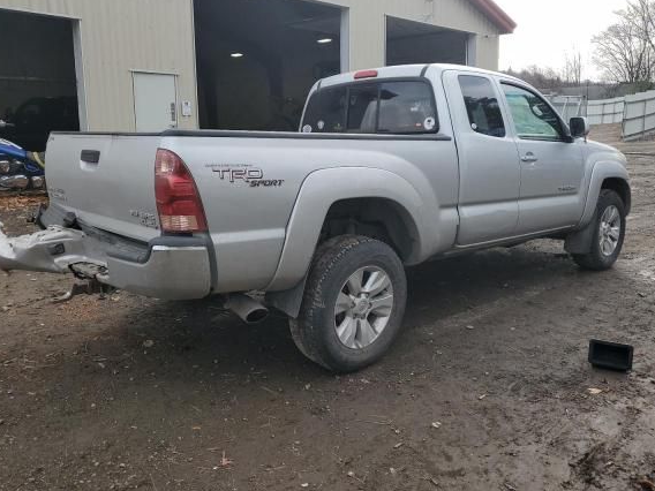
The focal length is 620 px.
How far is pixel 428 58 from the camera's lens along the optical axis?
22.4 meters

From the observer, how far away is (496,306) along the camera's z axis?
5349 millimetres

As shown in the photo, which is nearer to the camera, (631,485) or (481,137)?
(631,485)

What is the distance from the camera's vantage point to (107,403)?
11.9 ft

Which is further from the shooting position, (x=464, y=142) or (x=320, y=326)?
(x=464, y=142)

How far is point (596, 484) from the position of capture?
2.83 meters

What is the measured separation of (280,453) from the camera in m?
3.11

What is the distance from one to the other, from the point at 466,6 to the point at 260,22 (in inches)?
254

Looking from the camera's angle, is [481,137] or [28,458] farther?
[481,137]

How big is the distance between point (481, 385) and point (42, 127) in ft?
59.8

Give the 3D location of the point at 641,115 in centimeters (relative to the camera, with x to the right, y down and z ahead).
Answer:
(1263, -521, 2476)

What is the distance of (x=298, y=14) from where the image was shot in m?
18.4

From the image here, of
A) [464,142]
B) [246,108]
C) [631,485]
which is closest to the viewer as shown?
[631,485]

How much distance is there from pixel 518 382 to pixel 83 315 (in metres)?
3.40

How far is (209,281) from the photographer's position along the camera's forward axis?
3.28 meters

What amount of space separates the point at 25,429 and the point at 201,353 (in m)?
1.26

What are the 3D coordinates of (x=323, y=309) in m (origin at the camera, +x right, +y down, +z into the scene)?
(-0.02, 0.38, 3.73)

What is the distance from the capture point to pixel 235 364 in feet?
13.7

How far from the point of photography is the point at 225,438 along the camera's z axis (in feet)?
10.7

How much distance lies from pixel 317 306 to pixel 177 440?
3.53ft

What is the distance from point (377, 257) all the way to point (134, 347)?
1.85 m

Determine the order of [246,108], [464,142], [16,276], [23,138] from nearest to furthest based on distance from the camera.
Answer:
1. [464,142]
2. [16,276]
3. [23,138]
4. [246,108]

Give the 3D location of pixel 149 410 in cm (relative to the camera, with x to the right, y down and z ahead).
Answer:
(-100, 93, 354)
